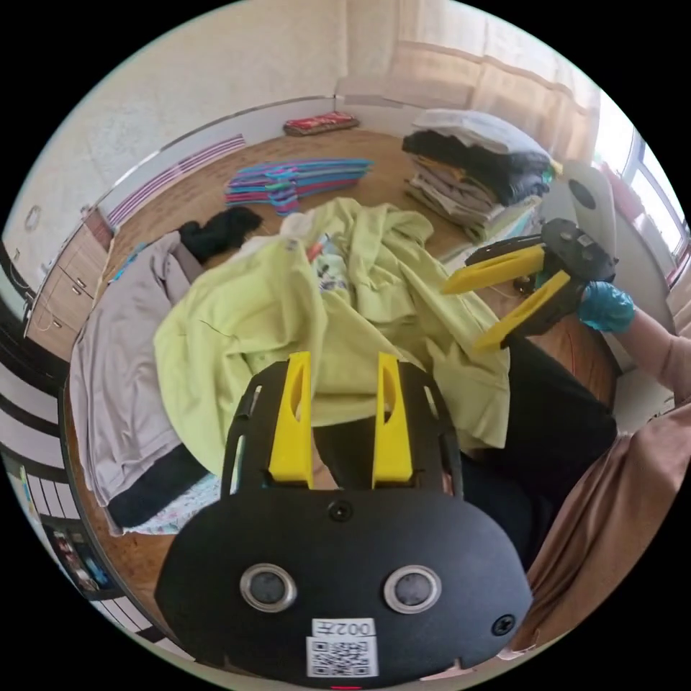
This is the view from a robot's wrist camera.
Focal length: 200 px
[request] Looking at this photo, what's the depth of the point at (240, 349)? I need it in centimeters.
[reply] Roughly 24.1 centimeters from the viewpoint.
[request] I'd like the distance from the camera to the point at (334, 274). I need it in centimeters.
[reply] It's roughly 29.4 centimeters from the lens.
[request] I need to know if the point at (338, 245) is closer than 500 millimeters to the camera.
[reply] Yes
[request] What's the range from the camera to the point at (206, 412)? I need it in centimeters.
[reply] Depth: 21.1 centimeters.
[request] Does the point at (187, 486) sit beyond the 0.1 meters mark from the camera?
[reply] Yes
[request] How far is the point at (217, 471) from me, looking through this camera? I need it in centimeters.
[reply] It's about 22.1 centimeters away.
